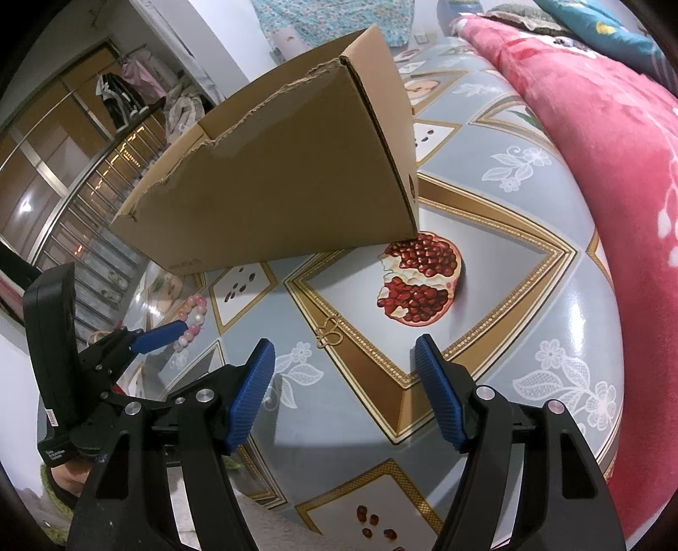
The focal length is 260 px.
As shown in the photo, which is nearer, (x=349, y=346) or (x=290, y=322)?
(x=349, y=346)

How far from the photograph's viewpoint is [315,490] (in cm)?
10.3

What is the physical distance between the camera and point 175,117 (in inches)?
57.90

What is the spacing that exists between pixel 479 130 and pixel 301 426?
25.1 centimetres

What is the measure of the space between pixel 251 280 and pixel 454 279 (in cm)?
15.5

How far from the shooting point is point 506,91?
0.187 m

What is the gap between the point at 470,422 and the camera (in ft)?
0.205

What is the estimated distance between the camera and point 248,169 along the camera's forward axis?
0.400 feet

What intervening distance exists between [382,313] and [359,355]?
26 mm

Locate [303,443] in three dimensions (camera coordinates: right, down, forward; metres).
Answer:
(-0.023, 0.089, 0.120)

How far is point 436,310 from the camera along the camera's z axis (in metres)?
0.129

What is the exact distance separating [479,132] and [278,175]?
6.59 inches

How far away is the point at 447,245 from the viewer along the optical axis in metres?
0.144

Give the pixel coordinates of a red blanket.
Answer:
(615, 127)

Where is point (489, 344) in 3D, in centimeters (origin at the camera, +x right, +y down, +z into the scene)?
(6.6, 3.0, 10.5)

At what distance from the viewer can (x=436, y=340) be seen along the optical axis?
121mm

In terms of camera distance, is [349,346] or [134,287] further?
[134,287]

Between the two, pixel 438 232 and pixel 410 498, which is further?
pixel 438 232
